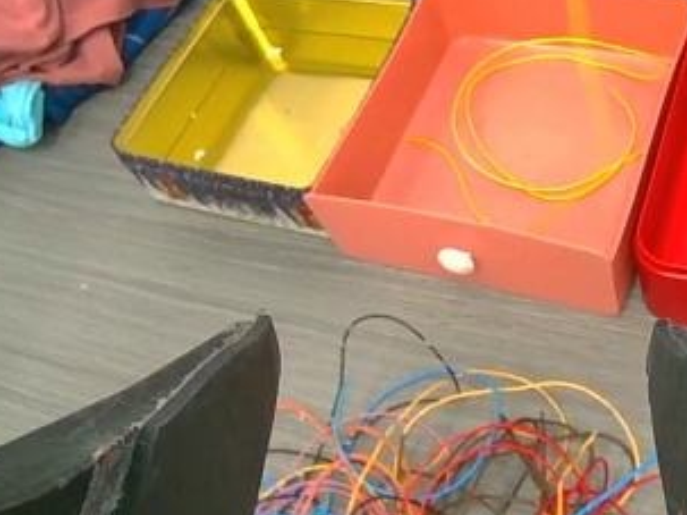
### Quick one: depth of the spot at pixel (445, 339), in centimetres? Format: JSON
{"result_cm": 51.2}

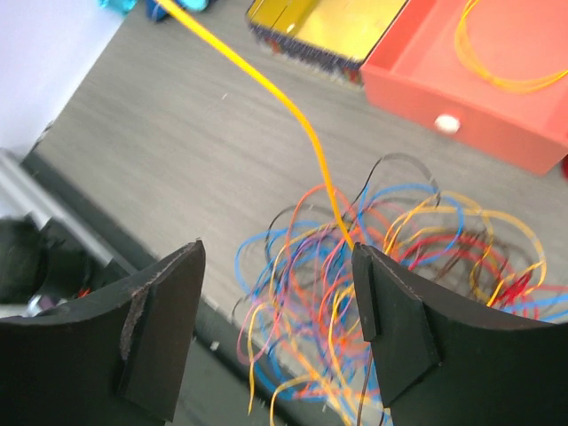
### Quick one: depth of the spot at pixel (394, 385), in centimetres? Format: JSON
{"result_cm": 10.1}

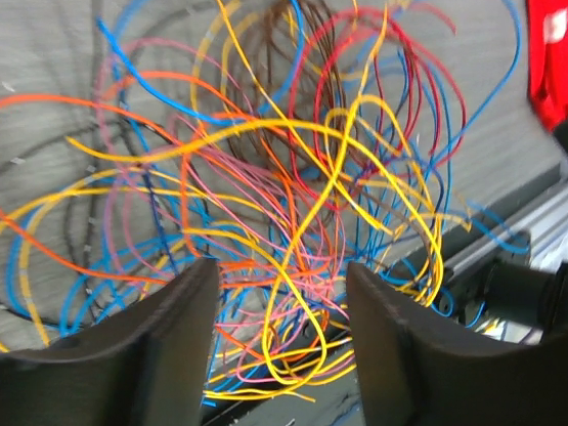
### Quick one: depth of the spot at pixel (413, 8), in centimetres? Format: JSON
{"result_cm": 31.6}

